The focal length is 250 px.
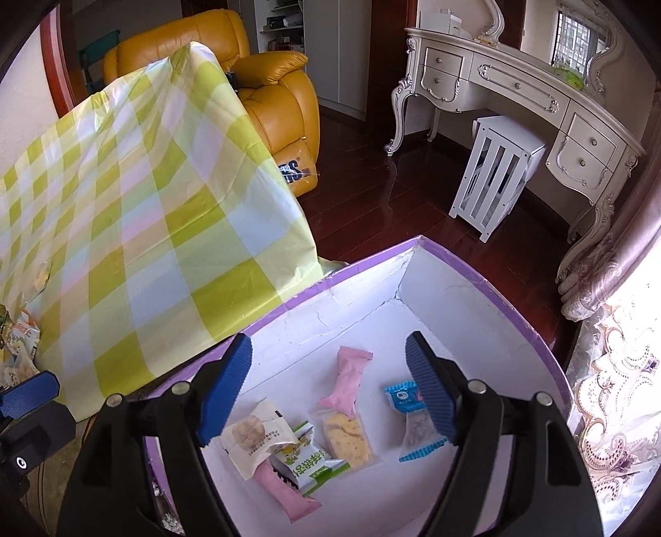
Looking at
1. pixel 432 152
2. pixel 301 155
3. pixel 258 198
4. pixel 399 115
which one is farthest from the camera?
pixel 432 152

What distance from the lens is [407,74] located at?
0.935 meters

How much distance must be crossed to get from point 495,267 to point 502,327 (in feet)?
2.979

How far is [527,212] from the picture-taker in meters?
1.142

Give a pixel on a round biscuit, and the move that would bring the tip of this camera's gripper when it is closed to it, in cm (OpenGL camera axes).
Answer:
(256, 438), offset (-7.2, -12.7, -7.5)

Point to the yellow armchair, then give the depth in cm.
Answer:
(273, 83), 81.3 cm

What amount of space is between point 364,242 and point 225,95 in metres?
0.853

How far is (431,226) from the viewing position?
105.6 centimetres

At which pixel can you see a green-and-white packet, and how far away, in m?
(308, 465), 0.186 m

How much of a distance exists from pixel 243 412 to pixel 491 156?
40.84 inches

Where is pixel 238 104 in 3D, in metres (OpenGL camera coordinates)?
(-0.087, 0.160, -0.194)

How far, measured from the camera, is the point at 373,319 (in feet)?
1.004

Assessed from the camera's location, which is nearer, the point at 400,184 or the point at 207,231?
the point at 207,231

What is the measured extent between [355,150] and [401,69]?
593 millimetres

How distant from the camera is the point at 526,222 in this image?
1.093 meters

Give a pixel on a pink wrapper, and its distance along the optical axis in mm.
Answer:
(347, 382), 234 mm

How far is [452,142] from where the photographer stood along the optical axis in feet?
4.573

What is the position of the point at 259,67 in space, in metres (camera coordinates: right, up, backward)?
(-0.299, 0.874, -0.795)

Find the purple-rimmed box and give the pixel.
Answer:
(488,285)

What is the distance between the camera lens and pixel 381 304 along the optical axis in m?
0.315

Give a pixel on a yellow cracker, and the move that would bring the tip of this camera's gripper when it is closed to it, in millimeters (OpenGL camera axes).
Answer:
(347, 438), offset (17, -130, -86)

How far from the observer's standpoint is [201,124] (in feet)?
0.696

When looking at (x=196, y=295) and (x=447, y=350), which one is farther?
(x=447, y=350)
